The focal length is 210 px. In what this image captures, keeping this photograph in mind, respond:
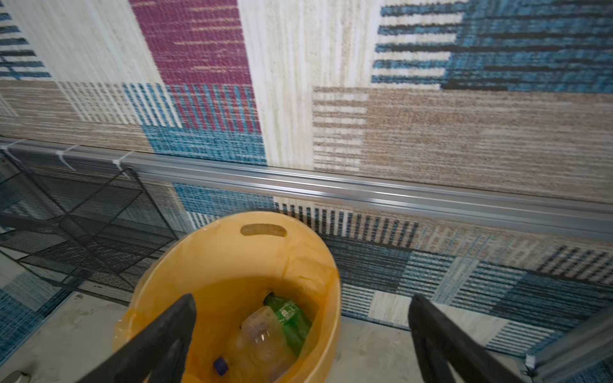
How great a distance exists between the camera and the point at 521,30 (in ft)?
0.60

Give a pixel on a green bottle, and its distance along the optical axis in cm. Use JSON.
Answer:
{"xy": [288, 318], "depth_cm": 43.2}

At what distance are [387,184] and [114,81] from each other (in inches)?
16.19

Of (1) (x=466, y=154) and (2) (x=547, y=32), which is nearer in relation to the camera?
(2) (x=547, y=32)

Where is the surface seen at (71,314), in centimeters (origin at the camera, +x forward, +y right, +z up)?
(56.1, -60.2, -30.5)

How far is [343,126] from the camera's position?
0.895 feet

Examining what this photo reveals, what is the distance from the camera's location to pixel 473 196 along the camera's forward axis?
0.878 feet

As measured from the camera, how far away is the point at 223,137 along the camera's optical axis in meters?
0.33

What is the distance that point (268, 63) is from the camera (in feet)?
0.81

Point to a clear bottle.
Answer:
(262, 334)

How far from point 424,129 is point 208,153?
12.45 inches

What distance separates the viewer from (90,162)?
0.38 m

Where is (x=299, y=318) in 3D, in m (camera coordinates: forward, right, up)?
(0.439, -0.007, -0.246)

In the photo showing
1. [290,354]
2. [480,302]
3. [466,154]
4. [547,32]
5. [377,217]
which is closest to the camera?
[547,32]

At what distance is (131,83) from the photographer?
1.005 feet

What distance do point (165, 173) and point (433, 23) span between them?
1.312ft

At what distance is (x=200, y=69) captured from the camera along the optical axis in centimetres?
27.0

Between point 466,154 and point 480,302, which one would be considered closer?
point 466,154

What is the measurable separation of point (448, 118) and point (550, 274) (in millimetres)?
317
